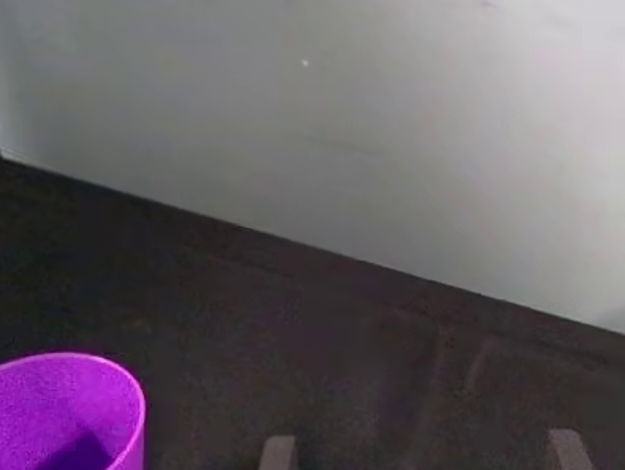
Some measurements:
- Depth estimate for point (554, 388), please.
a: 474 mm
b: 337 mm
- b
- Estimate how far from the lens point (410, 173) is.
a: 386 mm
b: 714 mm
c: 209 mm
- b
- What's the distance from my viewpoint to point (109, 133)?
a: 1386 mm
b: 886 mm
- b
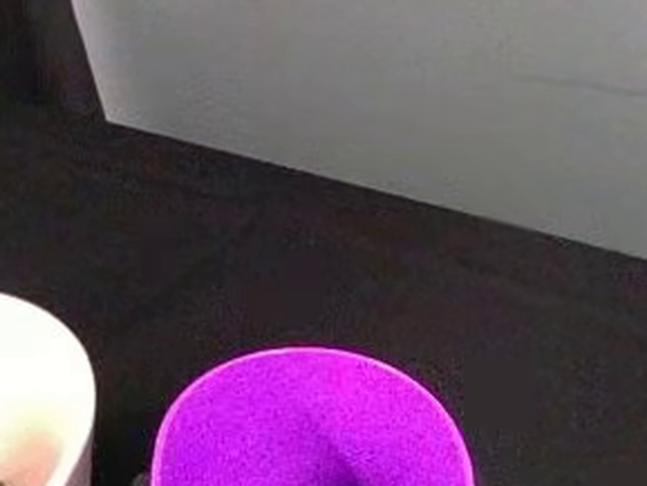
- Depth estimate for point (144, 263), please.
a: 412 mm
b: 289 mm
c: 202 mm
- a
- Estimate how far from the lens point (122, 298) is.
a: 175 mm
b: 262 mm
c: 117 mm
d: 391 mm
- d
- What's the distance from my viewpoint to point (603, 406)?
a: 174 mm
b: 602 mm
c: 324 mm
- c
